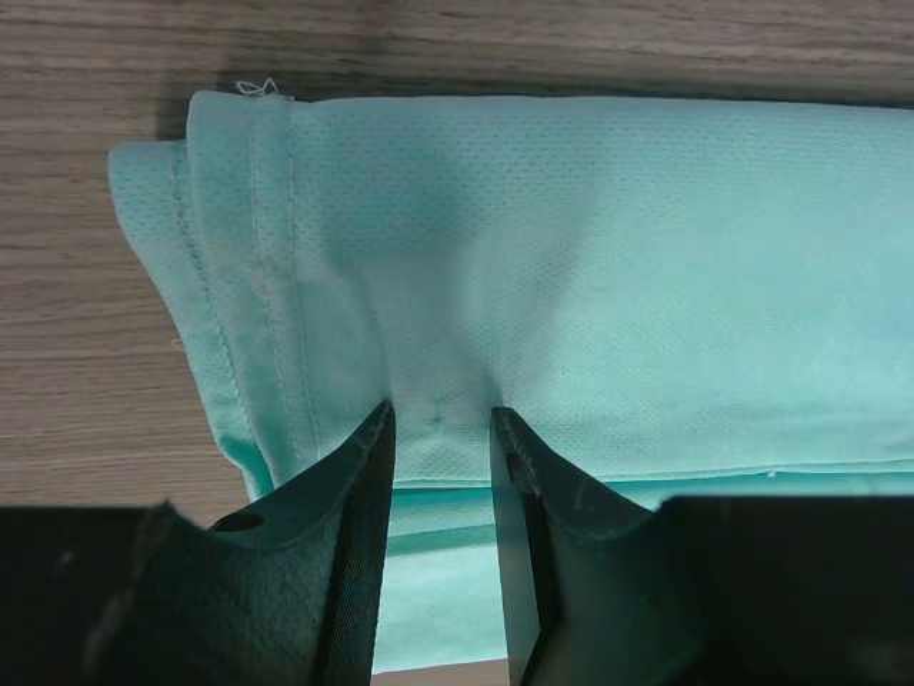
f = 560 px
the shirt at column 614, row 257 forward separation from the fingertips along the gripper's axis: 0.5 inches
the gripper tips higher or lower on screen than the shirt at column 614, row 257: lower
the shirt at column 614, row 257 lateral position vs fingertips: right 1.5 inches
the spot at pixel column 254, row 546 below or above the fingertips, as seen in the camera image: below
